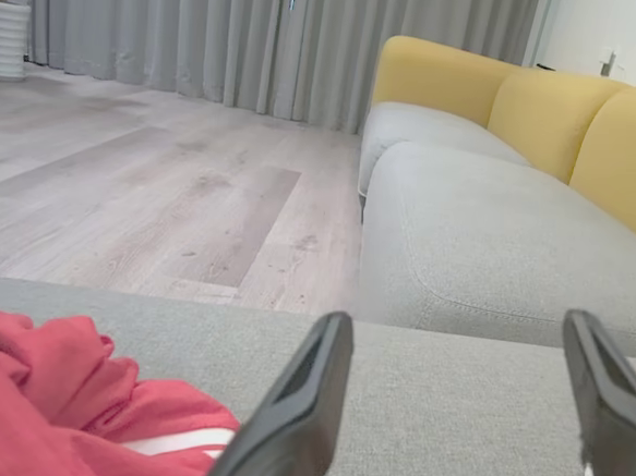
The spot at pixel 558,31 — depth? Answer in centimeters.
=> 280.1 centimeters
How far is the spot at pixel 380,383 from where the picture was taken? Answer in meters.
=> 0.332 meters
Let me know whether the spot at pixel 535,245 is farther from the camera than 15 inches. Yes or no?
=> yes
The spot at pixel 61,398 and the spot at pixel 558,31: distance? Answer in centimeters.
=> 317.0 centimeters
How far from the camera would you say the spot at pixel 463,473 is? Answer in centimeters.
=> 25.8 centimeters
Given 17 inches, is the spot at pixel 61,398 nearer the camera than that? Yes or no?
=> yes
